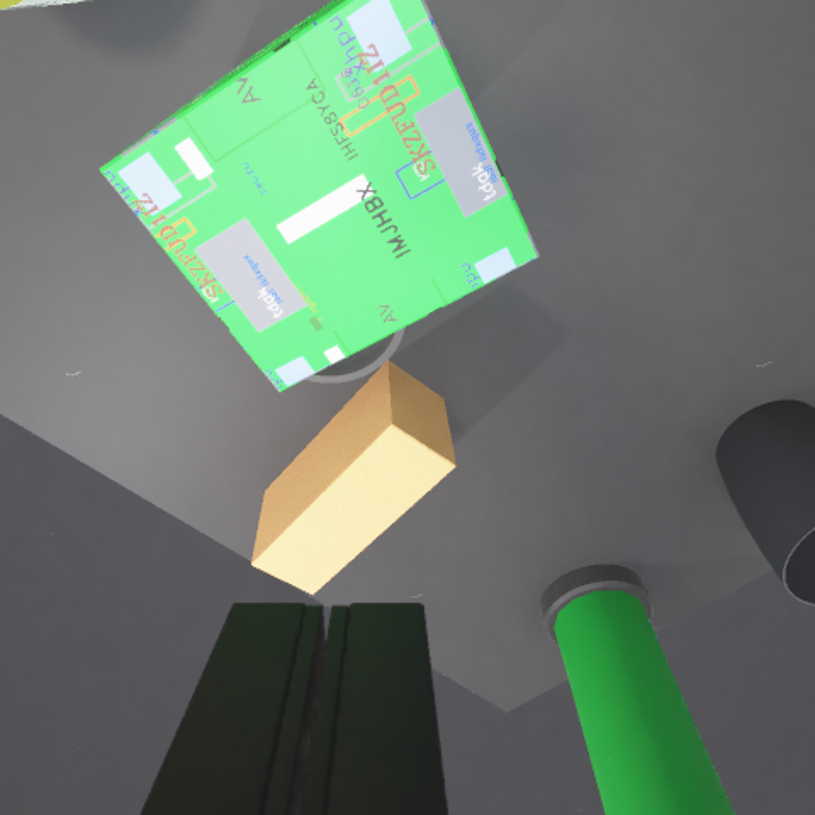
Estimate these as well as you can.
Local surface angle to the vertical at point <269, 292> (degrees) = 90
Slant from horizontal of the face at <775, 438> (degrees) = 84
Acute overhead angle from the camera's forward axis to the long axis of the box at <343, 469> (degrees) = 45
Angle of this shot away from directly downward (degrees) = 35
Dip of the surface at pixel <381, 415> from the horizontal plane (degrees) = 90
